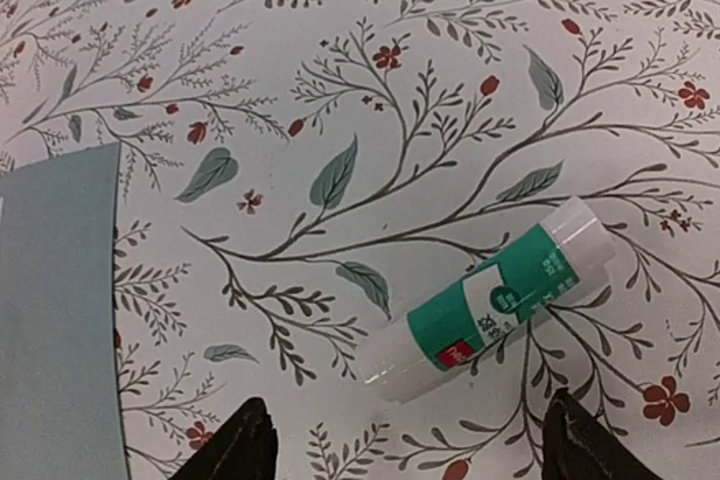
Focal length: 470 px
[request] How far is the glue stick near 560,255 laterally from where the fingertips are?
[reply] right 1.8 inches
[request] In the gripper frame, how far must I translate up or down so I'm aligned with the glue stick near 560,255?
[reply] up 0.4 inches
